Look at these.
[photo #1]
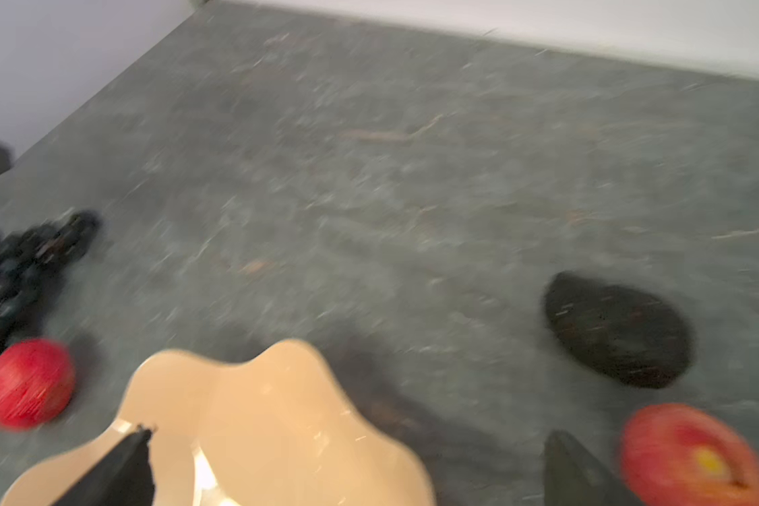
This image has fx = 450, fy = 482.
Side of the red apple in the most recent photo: right.
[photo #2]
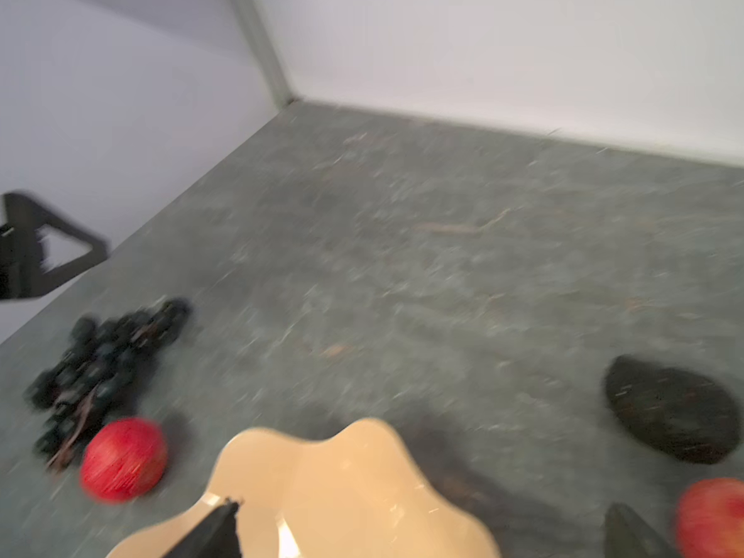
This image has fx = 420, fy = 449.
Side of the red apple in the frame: right.
